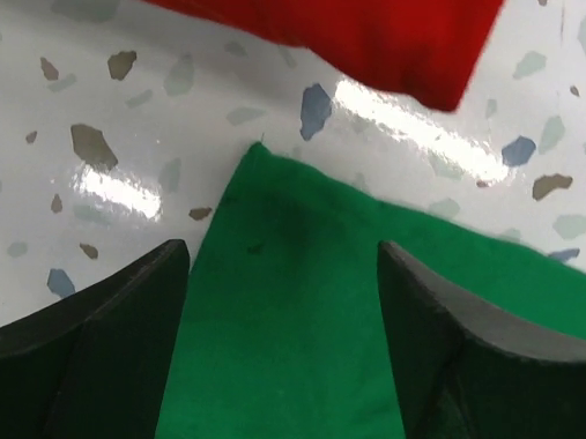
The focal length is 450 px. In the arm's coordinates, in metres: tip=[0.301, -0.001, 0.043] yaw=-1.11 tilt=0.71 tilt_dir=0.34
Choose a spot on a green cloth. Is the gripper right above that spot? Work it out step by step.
Green cloth: pixel (281, 366)
Where the gripper would land: (275, 226)
Gap right in the image ≈ 0.002 m
Gap up in the image ≈ -0.061 m
Image right, in the arm's axes = (cos(yaw), sin(yaw)) = (cos(-1.11), sin(-1.11)) = (0.445, -0.896)
Image up, in the arm's axes = (-sin(yaw), cos(yaw)) = (0.896, 0.445)
Move = gap right * image right + gap up * image up = 0.002 * (0.445, -0.896) + (-0.061) * (0.896, 0.445) = (-0.054, -0.029) m
Target = tip + move = (0.301, -0.001) + (-0.054, -0.029) = (0.247, -0.030) m
Length of the move = sqrt((-0.054)^2 + (-0.029)^2) = 0.061 m
Lined up (within 0.02 m)? 0.061 >= 0.02, so no
